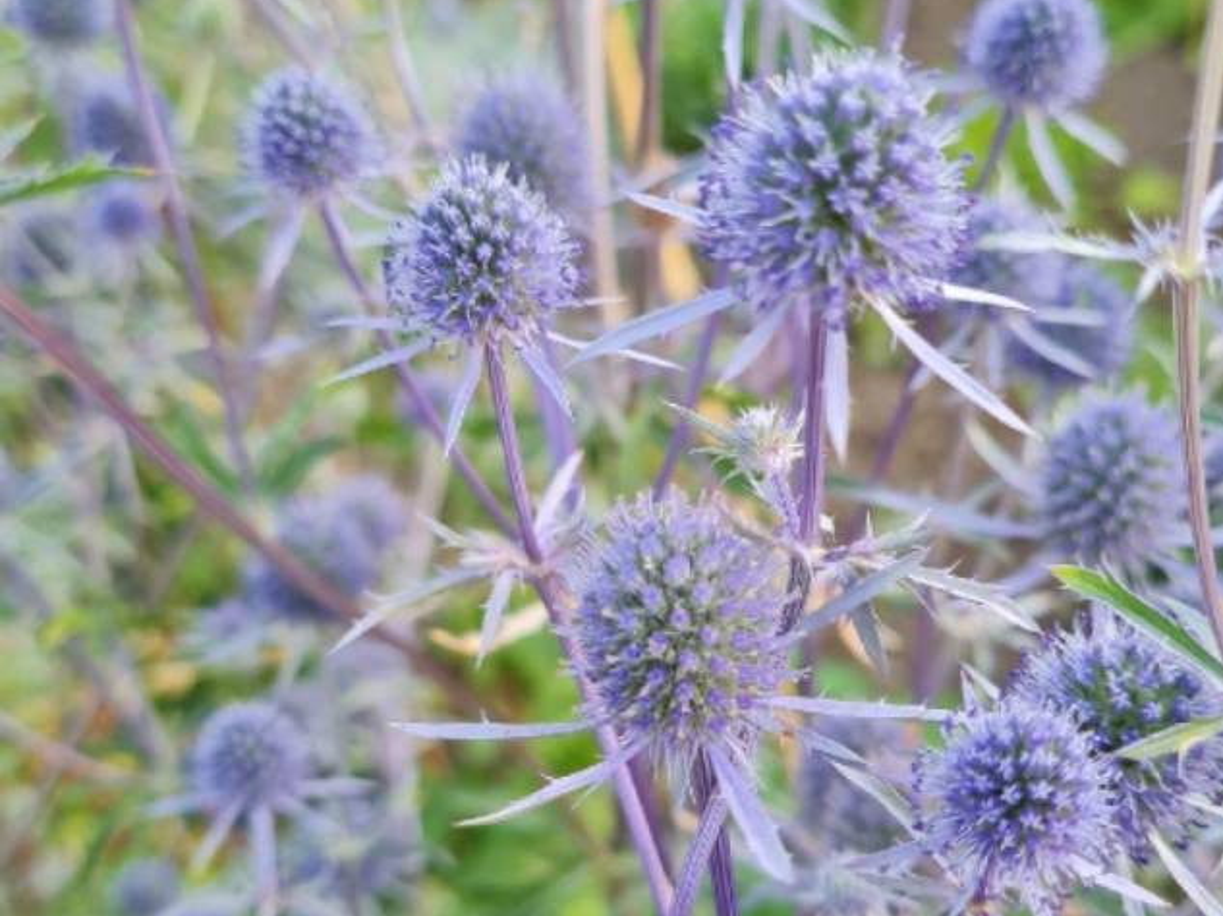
Would you mind estimating how wide the thistle-like bloom seen at <681, 625> is in cm? Just the number. 1.6
How about the violet-blue florets seen at <833, 188>, does it exceed 4.2 centimeters across? Answer yes or no. No.
Distance between the violet-blue florets seen at <833, 188> and the thistle-like bloom seen at <681, 625> please
(Unit: cm) Just the number. 3.6
